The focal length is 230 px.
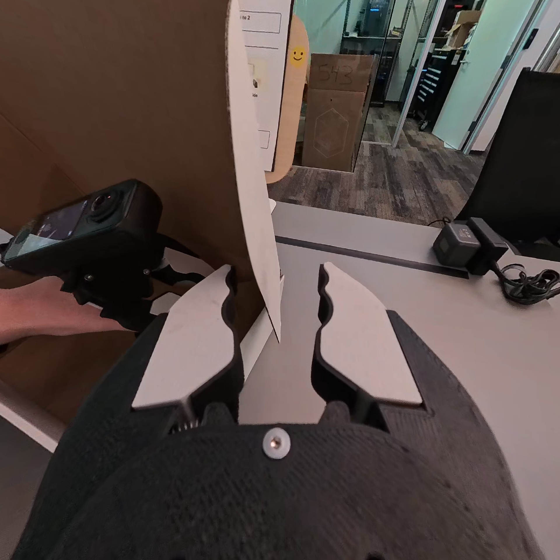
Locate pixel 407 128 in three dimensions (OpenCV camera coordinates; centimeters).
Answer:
(225.7, -268.0, 415.5)

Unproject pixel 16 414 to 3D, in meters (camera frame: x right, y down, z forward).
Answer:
(-0.196, 0.100, 0.175)

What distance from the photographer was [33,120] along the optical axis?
207 millimetres

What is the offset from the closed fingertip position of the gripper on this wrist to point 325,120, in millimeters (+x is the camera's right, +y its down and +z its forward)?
(452, -1595, 2209)

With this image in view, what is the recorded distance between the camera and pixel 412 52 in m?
4.235

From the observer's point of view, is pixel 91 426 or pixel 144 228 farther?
pixel 144 228

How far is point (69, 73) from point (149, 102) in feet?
0.187

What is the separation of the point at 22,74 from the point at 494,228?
48.90 inches

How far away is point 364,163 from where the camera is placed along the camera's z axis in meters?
2.886

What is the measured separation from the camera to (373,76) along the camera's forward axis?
2109mm

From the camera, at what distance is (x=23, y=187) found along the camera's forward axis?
259 mm

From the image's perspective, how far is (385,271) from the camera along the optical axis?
0.461 meters

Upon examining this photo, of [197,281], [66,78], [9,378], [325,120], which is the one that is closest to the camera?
[66,78]

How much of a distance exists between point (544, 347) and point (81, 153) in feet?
2.109

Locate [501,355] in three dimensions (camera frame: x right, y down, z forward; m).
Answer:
(0.323, 0.110, 0.343)

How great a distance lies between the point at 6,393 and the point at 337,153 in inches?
113.12

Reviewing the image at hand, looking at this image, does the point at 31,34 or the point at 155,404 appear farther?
the point at 31,34

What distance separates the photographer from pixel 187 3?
0.352 ft

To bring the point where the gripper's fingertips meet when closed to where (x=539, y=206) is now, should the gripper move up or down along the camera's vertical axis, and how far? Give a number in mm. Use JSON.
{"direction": "up", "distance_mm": 261}

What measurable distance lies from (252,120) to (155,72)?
9.0cm

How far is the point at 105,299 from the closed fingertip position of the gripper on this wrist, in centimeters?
14.1

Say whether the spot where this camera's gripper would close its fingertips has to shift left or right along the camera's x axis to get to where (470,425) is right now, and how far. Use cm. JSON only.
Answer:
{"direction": "right", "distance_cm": 4.6}

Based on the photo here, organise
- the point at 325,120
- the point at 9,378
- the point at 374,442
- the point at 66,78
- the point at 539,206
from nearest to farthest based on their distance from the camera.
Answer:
the point at 374,442, the point at 66,78, the point at 9,378, the point at 539,206, the point at 325,120

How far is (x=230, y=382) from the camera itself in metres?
0.072

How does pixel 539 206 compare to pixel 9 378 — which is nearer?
pixel 9 378

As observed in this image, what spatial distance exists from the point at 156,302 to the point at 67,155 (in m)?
0.177

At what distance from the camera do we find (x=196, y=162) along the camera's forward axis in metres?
0.181
